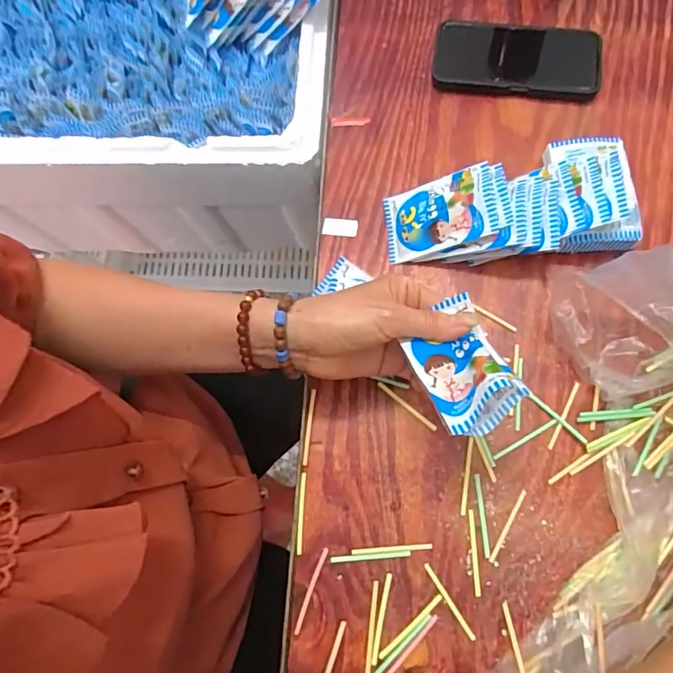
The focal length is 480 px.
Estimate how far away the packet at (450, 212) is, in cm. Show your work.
Endpoints: (387, 235), (498, 195)
Real size: about 10.5 cm
Size in the image = sqrt((498 - 387)^2 + (235 - 195)^2) = 118 px
Distance from the camera = focal length * real size / size in the image = 480 * 10.5 / 118 = 42.7 cm
